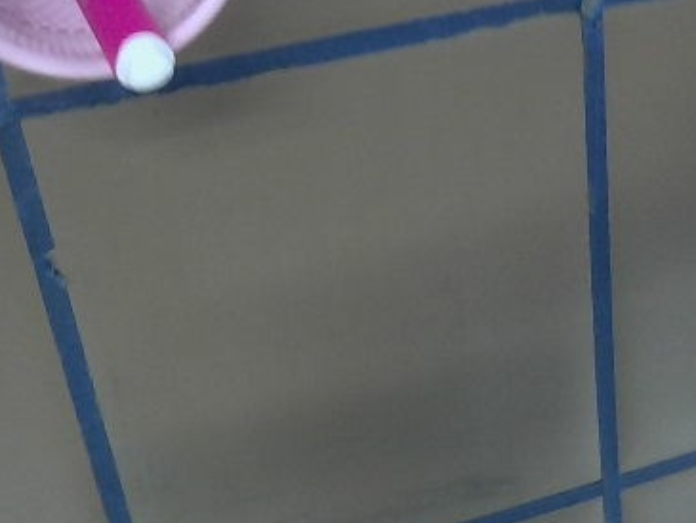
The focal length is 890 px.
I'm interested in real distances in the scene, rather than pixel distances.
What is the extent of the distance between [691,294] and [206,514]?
0.831ft

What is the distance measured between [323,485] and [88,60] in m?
0.247

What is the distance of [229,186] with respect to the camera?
1.150ft

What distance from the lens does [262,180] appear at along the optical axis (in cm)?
35.5

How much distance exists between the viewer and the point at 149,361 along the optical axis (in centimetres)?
36.3

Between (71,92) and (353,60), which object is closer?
(71,92)

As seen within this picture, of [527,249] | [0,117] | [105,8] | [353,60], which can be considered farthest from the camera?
[527,249]

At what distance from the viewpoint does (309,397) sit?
1.290 ft

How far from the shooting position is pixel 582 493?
462 mm

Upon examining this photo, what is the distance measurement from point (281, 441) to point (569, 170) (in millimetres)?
175

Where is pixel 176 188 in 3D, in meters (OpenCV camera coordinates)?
(-0.067, -0.029, 0.344)

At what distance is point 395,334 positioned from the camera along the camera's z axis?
0.397 meters

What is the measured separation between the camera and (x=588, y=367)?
0.438m

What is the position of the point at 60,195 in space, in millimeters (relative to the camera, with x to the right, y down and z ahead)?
(-109, -25, 330)

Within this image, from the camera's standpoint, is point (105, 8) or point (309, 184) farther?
point (309, 184)

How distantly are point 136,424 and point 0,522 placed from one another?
7.0 centimetres

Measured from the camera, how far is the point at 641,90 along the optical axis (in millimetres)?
398

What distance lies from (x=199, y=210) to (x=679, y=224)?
0.227 meters

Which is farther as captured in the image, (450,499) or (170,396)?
(450,499)

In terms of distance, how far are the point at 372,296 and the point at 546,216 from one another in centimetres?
8.6

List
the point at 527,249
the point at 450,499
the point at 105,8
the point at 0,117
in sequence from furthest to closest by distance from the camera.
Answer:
the point at 450,499
the point at 527,249
the point at 0,117
the point at 105,8

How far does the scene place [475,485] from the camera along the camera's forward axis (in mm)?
439

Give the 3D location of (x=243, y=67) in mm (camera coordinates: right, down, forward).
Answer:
(-40, -74, 338)
